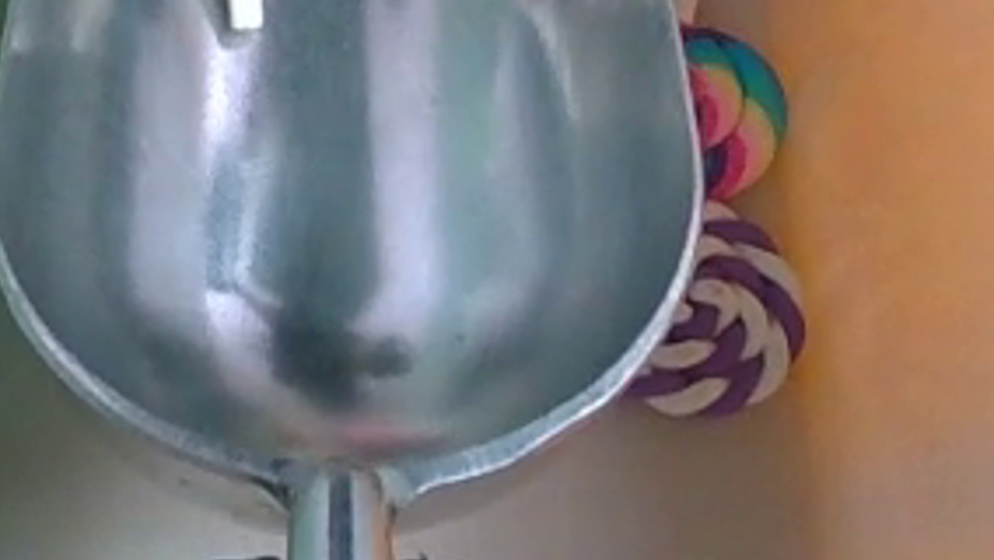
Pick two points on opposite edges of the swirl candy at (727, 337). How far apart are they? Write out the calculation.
Actual size ≈ 2.2 cm
Endpoints: (696, 415), (769, 237)
Apparent size = √((769 − 696)² + (415 − 237)²) = 192 px
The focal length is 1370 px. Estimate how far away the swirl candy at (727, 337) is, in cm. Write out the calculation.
Distance from the camera = focal length × actual size ÷ apparent size = 1370 × 2.2 ÷ 192 = 15.7 cm
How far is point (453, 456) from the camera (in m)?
0.10
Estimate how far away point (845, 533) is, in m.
0.15
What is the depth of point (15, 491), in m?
0.15
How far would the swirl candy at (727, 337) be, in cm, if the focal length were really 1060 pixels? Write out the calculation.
Distance from the camera = focal length × actual size ÷ apparent size = 1060 × 2.2 ÷ 192 = 12.1 cm
